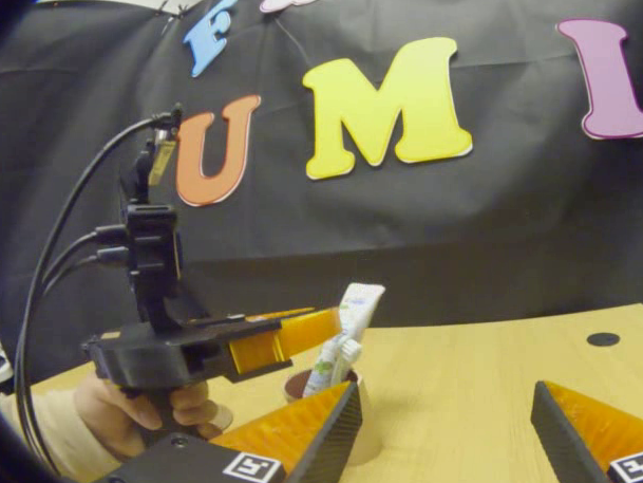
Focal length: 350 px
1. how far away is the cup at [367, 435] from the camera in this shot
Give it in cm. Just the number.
25.8
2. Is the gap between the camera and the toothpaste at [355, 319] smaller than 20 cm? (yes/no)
No
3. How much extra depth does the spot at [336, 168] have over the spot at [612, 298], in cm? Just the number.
26.6
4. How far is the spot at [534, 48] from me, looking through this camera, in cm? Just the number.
45.2
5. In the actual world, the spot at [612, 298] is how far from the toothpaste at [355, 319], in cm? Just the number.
48.5
